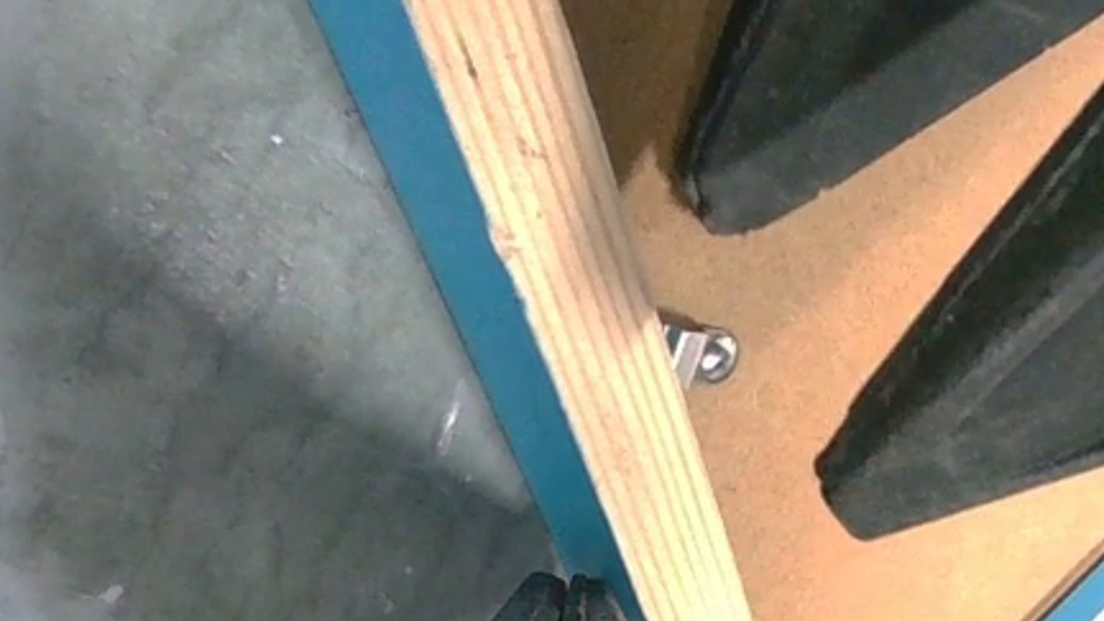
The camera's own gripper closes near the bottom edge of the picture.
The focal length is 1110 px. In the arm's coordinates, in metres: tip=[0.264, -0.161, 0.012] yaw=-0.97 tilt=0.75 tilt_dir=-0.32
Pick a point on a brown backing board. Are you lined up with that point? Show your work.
Brown backing board: at (888, 617)
Going straight down, the gripper lands at: (538, 572)
Gap right in the image: about 0.072 m
Gap up in the image: about -0.033 m
Image right, in the arm's axes = (cos(yaw), sin(yaw)) = (cos(-0.97), sin(-0.97)) = (0.565, -0.825)
Image up, in the arm's axes = (-sin(yaw), cos(yaw)) = (0.825, 0.565)
Move = gap right * image right + gap up * image up = 0.072 * (0.565, -0.825) + (-0.033) * (0.825, 0.565) = (0.013, -0.078) m
Goal = tip + move = (0.264, -0.161) + (0.013, -0.078) = (0.277, -0.239) m
Distance to move = sqrt(0.013^2 + (-0.078)^2) = 0.079 m
Lined up (within 0.02 m)? 0.079 >= 0.02, so no
